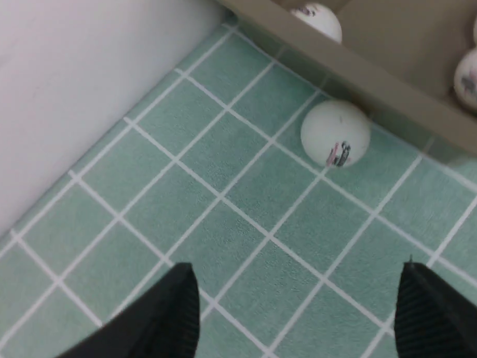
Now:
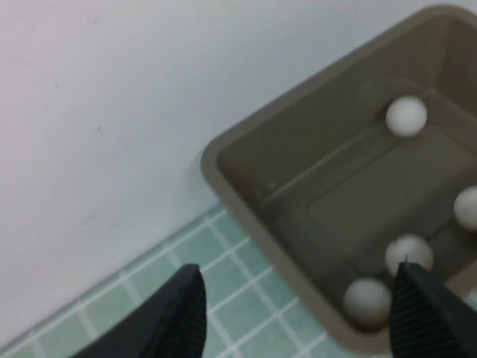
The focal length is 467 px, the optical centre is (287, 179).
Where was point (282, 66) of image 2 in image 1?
out of view
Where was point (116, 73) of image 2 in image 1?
out of view
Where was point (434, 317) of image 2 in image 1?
on the gripper
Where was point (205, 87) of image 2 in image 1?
out of view
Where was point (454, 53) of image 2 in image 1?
out of view
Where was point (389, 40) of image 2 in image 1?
out of view
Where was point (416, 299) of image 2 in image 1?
on the gripper
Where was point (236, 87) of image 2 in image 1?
out of view
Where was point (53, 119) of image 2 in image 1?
out of view
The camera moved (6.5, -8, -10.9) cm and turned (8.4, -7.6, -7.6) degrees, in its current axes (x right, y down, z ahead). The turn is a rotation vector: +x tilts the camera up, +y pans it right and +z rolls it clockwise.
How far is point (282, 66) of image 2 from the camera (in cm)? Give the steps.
In image 1: out of view, so can't triangulate
Depth by eye ~ 38.3 cm
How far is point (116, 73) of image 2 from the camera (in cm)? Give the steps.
In image 1: out of view, so can't triangulate
Depth by eye ~ 29.2 cm
